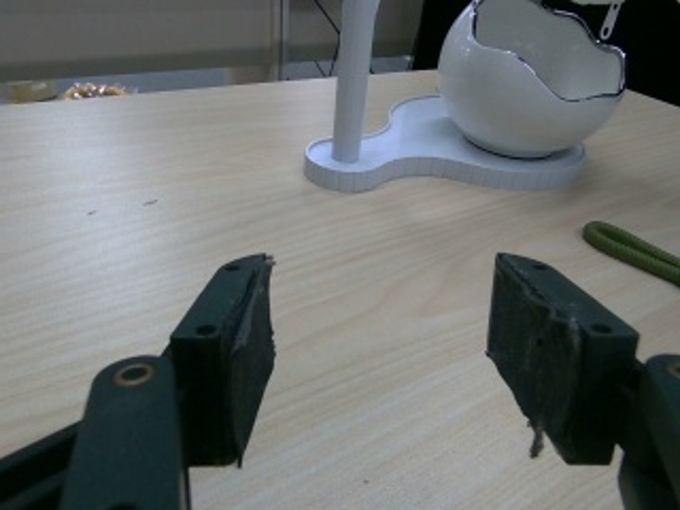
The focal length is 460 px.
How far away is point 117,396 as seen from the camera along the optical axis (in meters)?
0.064

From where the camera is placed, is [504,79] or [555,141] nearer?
[504,79]

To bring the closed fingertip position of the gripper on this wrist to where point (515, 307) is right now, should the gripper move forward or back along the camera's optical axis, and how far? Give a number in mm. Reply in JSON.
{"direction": "back", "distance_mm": 22}

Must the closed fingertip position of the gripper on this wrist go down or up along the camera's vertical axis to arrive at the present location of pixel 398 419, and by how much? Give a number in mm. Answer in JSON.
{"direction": "down", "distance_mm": 56}

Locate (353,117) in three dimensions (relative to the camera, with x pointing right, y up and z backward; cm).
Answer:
(0.9, 9.1, -30.8)

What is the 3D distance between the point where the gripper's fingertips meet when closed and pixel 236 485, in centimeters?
9.0

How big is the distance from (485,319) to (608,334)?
0.536ft

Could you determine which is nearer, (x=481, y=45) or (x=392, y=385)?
(x=392, y=385)

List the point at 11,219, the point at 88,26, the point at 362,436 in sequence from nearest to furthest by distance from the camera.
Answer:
the point at 362,436, the point at 11,219, the point at 88,26

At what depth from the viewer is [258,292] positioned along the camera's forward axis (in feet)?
0.293

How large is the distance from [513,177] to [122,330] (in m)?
0.274

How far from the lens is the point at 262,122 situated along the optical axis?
15.95 inches

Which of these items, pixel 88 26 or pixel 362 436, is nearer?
pixel 362 436

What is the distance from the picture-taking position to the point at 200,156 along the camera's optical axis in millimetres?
342

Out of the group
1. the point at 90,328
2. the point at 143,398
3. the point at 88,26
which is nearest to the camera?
the point at 143,398

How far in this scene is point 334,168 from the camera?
0.312m

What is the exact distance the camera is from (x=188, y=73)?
5.293 feet

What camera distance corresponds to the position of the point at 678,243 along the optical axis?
30.3cm

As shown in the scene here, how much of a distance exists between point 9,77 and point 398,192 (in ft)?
4.934

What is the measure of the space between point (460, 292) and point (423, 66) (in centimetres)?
145.8

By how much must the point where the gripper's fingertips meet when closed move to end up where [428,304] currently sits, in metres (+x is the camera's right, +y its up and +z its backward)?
(0.034, -0.018, -0.119)

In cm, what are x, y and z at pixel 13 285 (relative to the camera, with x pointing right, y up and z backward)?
(-15.2, -1.4, -21.4)

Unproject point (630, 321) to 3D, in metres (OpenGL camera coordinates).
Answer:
(0.150, -0.035, -0.236)

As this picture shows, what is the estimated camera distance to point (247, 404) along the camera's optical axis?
0.081 m

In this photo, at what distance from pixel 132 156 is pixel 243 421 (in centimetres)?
30.3

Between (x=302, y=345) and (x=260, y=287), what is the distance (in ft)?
0.381

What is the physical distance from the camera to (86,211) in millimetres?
270
